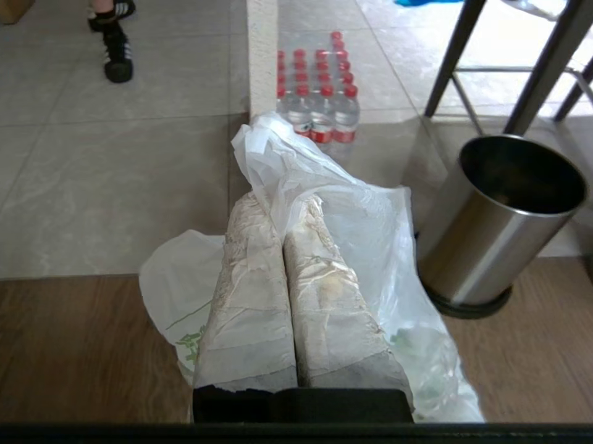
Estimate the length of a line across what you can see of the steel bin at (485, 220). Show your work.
Physical size ≈ 19.2 cm
Opposite edges: (442, 185), (533, 258)
Size in pixels = √((533 - 442)² + (258 - 185)²) = 117 px
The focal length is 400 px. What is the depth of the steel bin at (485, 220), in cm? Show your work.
Depth = focal length · physical size / size in pixels = 400 · 19.2 / 117 = 65.6 cm
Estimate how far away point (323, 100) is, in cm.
100.8
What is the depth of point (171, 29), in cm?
177.2
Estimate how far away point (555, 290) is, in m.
0.85
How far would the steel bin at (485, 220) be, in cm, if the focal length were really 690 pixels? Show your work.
Depth = focal length · physical size / size in pixels = 690 · 19.2 / 117 = 113.2 cm
